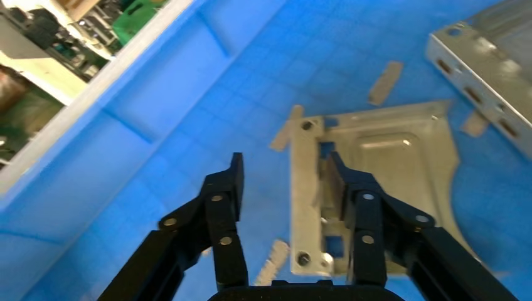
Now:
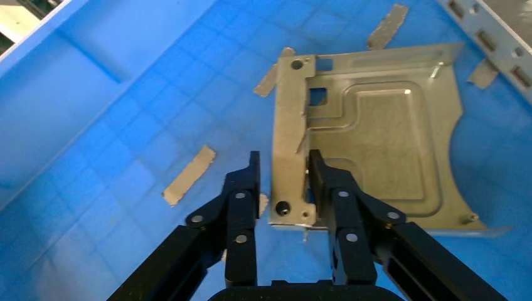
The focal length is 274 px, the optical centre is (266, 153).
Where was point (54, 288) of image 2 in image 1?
out of view
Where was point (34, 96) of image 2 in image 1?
[82, 165]
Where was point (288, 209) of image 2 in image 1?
[308, 259]
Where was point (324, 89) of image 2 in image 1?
[332, 143]
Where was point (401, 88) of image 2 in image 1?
[400, 139]
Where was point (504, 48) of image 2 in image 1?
[489, 103]
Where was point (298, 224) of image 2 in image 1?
[317, 272]
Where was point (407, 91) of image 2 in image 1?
[406, 142]
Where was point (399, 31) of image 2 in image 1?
[396, 86]
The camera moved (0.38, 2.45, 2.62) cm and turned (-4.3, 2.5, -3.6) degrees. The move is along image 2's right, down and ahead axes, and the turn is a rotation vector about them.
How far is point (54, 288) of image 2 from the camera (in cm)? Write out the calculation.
Same point in image 1: out of view, so can't triangulate
Depth ~ 19.4 cm
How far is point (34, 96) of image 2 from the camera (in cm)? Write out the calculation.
Same point in image 1: (82, 165)
Lens distortion: small
Without the rotation = (82, 165) rotated by (4.3, -2.5, 3.6) degrees = (64, 132)
Parallax in y = 132 - 96 = 36 px
Pixels from centre = 132 - 153 = -21 px
Depth = (focal length * move down - pixels from centre * move ahead) / parallax = (274 * 2.45 - (-21) * 2.62) / 36 = (671.3 - (-55.02)) / 36 = 726.32 / 36 = 20.2 cm
